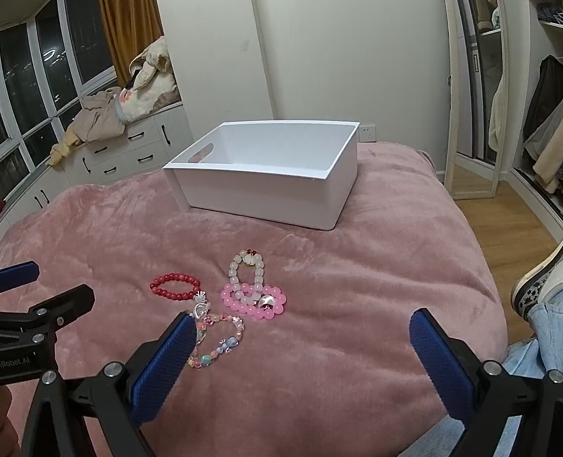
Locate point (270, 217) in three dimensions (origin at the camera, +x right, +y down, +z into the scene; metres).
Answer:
(-0.017, -0.016, 0.398)

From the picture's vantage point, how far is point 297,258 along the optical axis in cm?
33.8

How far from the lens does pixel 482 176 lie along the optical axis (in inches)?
50.87

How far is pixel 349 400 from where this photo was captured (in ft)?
0.619

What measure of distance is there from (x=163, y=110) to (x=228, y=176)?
129.9cm

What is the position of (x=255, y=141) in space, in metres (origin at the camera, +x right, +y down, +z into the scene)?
(-0.053, -0.173, 0.505)

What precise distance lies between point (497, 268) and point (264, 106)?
1.216 meters

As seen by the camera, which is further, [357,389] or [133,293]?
[133,293]

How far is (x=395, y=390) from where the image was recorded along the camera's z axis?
0.183 metres

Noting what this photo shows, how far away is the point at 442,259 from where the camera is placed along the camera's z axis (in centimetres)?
27.2

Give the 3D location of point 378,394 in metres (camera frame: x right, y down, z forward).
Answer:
(0.082, 0.145, 0.185)

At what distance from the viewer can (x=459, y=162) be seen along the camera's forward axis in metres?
1.474

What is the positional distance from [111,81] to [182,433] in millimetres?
2485

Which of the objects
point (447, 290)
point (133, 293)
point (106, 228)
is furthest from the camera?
point (106, 228)

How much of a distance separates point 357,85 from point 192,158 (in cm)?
93.1

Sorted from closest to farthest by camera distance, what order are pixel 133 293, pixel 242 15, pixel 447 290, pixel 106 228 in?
pixel 447 290 < pixel 133 293 < pixel 106 228 < pixel 242 15

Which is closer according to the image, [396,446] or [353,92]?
[396,446]

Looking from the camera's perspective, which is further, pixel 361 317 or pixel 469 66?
pixel 469 66

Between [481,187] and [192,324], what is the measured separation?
1628mm

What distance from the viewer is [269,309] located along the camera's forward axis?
294 mm

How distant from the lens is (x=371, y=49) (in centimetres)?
92.4

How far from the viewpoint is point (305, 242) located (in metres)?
0.361

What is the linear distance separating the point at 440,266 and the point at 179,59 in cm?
115.1
